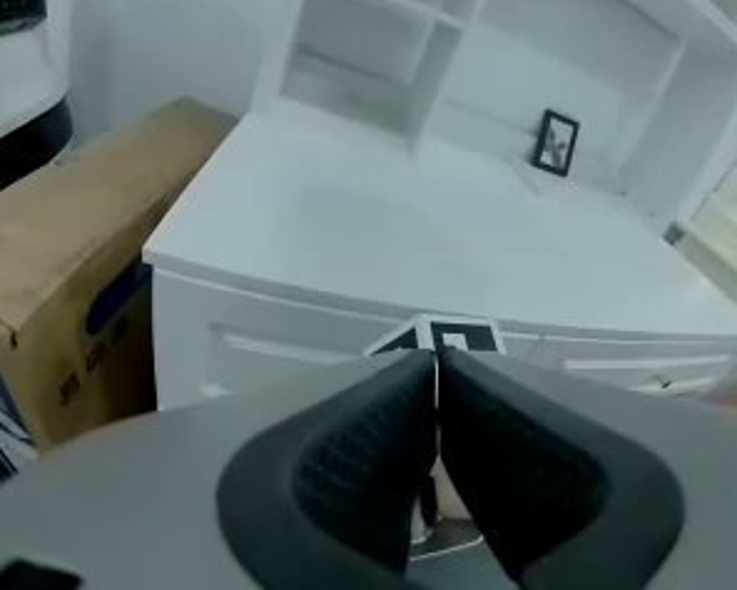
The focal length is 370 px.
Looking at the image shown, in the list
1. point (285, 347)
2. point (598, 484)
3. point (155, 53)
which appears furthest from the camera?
point (155, 53)

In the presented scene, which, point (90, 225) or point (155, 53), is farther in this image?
point (155, 53)

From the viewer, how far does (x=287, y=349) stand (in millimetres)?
394

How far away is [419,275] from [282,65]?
16.99 inches

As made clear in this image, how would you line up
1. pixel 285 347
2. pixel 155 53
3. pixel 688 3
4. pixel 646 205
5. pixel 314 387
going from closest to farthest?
pixel 314 387, pixel 285 347, pixel 688 3, pixel 155 53, pixel 646 205

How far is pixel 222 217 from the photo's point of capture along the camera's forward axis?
14.57 inches

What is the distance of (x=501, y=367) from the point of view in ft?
0.33

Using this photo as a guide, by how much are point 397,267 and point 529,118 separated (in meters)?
0.72

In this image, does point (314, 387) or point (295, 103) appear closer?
point (314, 387)

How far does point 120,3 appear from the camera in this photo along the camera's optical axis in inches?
24.84

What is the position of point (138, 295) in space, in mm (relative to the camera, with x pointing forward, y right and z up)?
(532, -330, -16)

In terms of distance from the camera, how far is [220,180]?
0.41m

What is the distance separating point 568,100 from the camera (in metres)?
0.81

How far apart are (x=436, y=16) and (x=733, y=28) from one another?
0.72 m

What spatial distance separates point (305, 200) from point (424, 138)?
0.30m

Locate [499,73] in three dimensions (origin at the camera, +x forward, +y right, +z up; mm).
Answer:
(758, 311, 525)

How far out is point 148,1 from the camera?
631 mm

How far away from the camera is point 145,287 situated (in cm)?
54.3

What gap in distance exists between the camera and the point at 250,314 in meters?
0.36

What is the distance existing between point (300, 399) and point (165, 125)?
72.9 centimetres

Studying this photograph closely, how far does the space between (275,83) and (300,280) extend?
41.1cm

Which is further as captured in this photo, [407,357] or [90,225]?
[90,225]

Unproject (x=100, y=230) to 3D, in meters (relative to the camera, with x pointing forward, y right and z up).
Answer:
(0.418, -0.321, 0.056)
